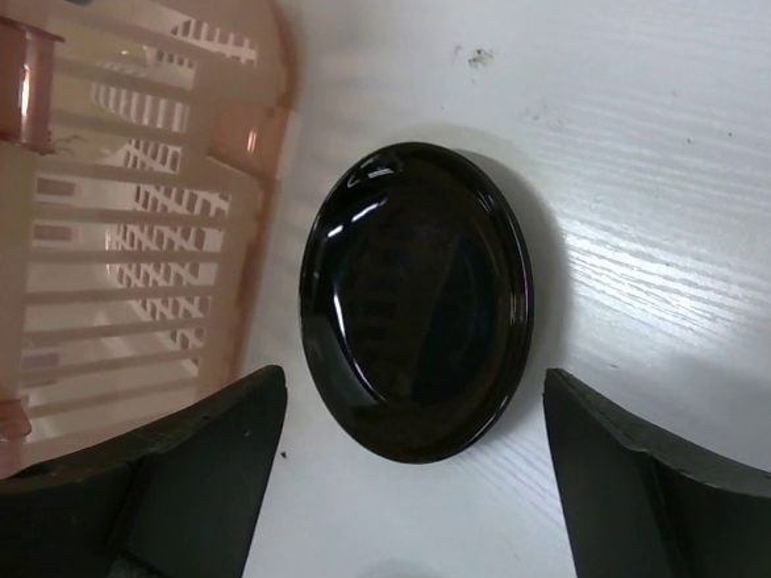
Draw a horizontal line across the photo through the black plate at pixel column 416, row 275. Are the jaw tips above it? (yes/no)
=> No
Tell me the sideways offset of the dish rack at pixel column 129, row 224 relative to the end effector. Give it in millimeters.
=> Left 154 millimeters
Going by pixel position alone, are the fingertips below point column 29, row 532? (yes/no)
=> No
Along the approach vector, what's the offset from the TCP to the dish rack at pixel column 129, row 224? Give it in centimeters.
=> 12.6 centimeters
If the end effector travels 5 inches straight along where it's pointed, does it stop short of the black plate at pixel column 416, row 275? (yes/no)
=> No
